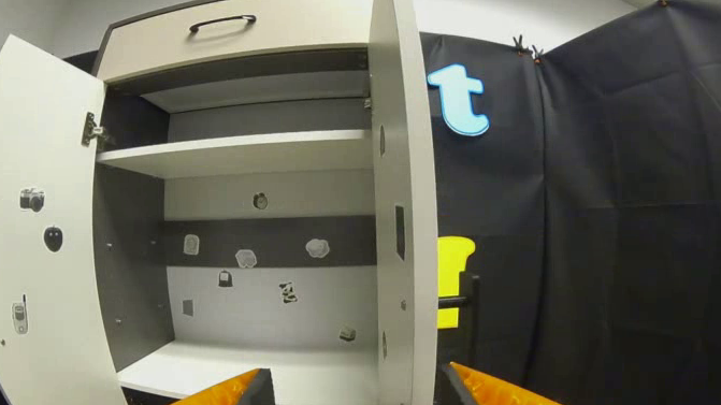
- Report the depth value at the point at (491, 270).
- Depth: 41.6 inches.
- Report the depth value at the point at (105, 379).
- Depth: 15.9 inches.
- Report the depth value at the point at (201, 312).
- Depth: 29.9 inches.
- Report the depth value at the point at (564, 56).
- Depth: 40.9 inches.
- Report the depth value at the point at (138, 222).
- Depth: 24.7 inches.
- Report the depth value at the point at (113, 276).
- Depth: 20.2 inches.
